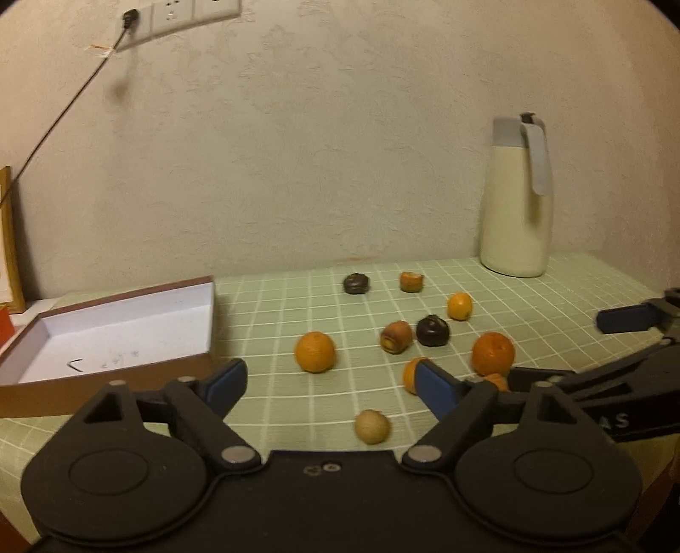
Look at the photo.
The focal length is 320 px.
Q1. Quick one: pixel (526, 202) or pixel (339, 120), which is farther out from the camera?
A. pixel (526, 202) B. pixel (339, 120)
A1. B.

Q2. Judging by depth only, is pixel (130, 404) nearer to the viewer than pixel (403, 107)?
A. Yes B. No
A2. A.

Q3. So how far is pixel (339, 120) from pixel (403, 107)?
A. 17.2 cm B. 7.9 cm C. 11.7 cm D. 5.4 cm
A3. C.

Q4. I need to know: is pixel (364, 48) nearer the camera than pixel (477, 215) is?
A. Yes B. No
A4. A.

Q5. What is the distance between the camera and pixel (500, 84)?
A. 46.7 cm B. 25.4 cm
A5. A.

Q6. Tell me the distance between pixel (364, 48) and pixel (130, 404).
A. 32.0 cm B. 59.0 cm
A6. B.

